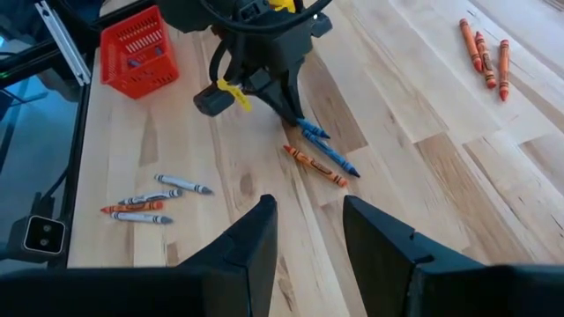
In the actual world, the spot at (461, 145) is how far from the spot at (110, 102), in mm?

approximately 538 millimetres

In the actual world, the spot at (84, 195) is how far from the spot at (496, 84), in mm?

approximately 558 millimetres

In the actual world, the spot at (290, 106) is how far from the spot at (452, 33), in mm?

approximately 244 millimetres

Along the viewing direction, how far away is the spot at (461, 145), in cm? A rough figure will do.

approximately 31 centimetres

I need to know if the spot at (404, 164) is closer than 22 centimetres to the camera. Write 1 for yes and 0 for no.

0

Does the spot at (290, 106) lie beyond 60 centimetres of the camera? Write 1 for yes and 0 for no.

0

